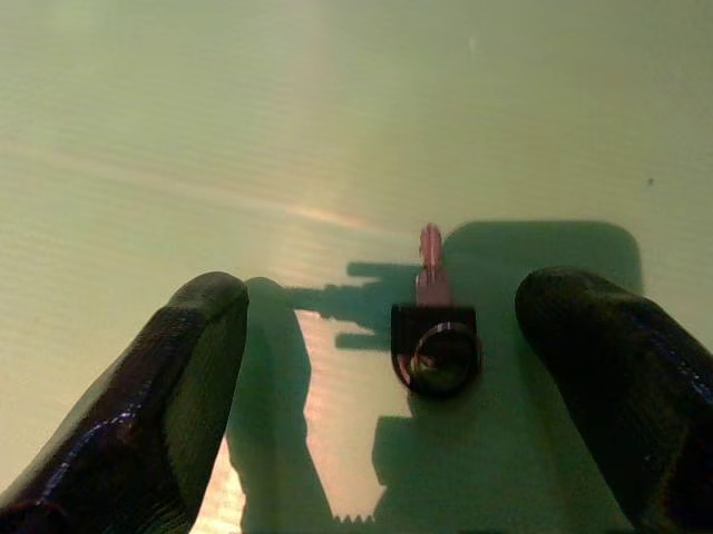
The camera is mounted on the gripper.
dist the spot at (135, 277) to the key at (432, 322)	78 mm
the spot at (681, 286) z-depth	109 mm
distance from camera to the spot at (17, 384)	110 mm
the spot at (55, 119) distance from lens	133 mm
